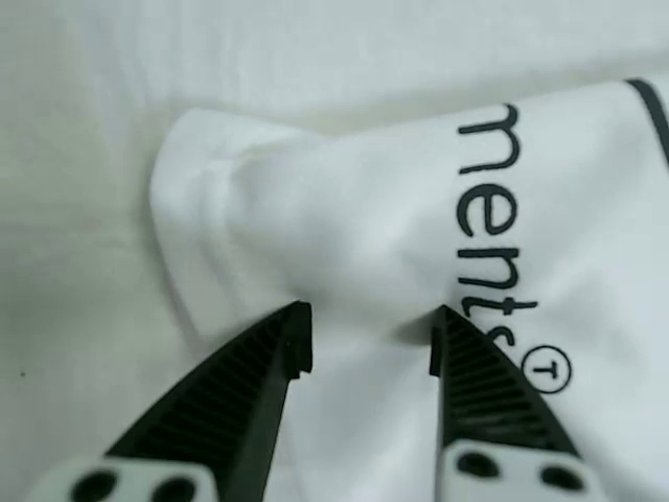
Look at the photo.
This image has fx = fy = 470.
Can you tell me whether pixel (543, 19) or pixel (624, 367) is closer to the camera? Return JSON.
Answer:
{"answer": "pixel (543, 19)"}
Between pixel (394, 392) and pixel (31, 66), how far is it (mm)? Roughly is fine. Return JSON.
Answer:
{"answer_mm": 127}
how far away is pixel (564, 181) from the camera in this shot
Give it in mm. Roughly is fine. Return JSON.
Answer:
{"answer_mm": 115}
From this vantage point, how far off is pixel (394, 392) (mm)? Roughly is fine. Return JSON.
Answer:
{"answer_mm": 134}
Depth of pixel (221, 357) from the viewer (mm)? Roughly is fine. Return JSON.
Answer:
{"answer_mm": 119}
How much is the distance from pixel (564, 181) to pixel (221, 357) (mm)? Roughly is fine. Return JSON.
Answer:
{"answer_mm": 95}
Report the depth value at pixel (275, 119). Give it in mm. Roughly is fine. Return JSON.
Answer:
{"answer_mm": 117}
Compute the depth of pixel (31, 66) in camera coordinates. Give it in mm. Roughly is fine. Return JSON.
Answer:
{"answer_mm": 116}
